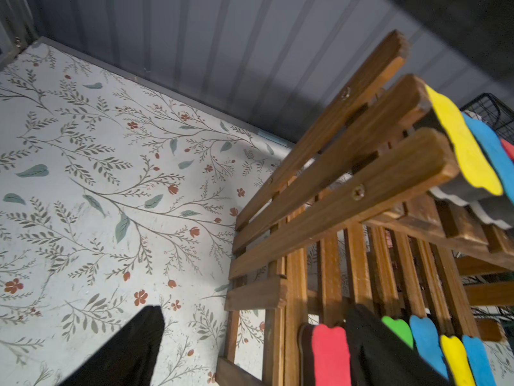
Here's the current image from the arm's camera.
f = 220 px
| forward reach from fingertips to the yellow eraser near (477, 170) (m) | 0.04 |
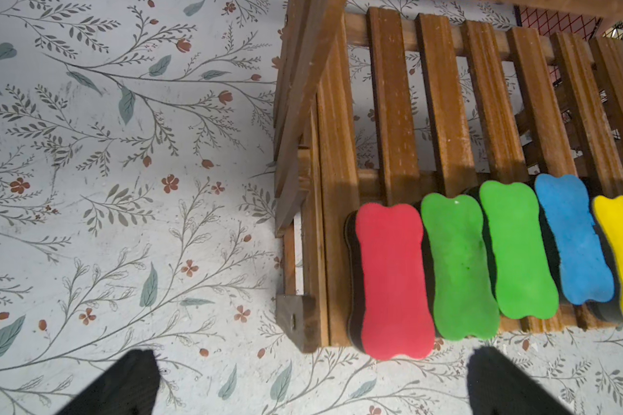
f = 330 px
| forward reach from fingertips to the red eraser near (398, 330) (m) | 0.04 |
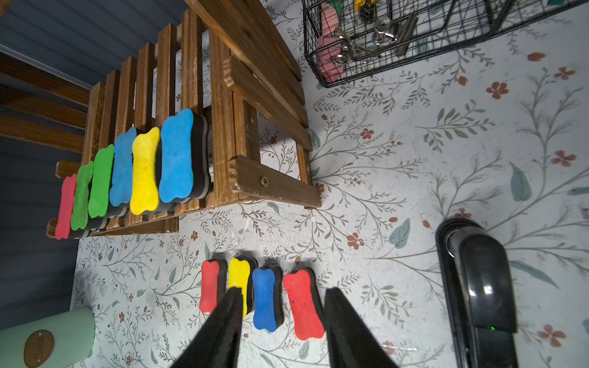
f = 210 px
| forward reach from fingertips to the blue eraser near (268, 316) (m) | 0.10 |
